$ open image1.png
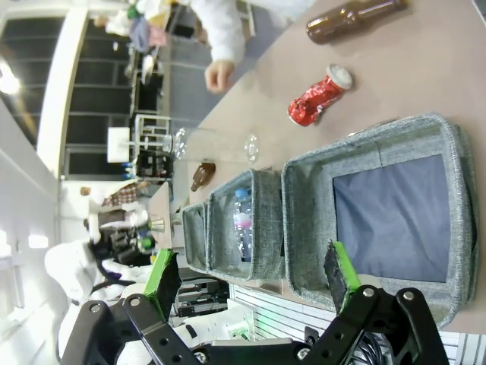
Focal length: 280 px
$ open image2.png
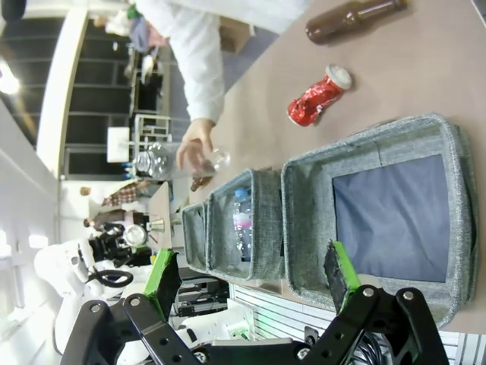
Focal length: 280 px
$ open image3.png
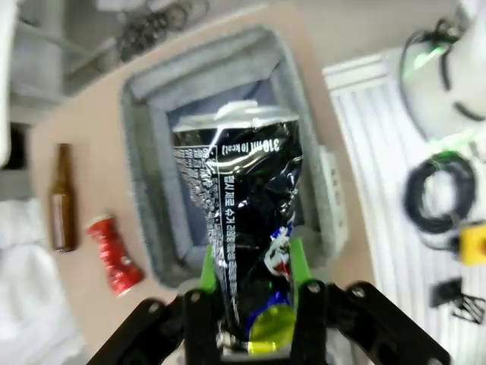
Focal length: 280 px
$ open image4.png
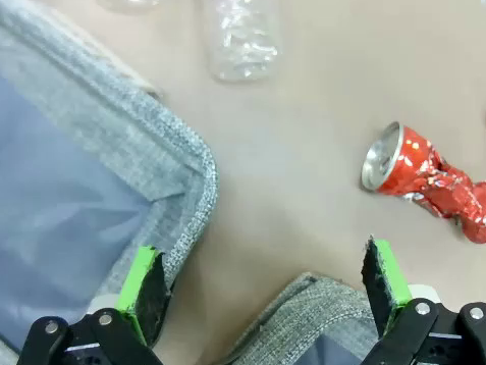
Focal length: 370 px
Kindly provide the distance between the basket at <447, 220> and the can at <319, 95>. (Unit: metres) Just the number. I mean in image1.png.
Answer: 0.28
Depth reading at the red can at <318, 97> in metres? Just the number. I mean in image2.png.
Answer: 0.43
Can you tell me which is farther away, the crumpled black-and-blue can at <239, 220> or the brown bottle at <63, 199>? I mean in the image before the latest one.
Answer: brown bottle
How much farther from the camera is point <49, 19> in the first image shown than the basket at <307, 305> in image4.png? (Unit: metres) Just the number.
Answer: 3.85
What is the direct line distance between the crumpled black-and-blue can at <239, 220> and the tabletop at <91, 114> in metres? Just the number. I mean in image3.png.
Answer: 0.44
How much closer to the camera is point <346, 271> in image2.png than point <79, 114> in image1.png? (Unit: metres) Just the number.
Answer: 4.87
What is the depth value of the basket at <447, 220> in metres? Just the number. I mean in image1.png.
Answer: 0.27
